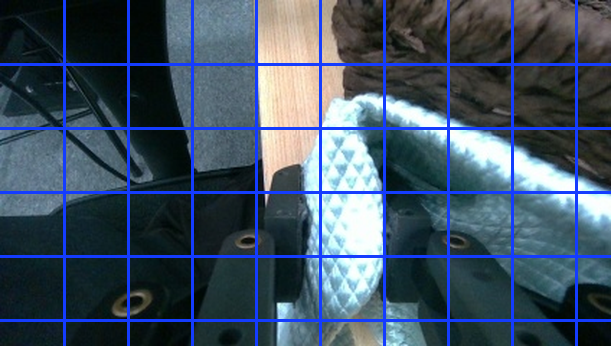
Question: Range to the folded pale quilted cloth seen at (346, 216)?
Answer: 2.9in

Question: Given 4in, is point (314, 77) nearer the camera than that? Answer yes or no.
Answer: No

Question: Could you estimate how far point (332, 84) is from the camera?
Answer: 7.7in

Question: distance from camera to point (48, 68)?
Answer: 37.7in

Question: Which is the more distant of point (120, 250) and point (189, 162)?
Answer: Point (189, 162)

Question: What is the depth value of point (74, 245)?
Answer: 7.9in

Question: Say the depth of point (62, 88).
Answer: 39.8in

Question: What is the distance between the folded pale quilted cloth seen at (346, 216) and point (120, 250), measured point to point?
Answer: 8.0in

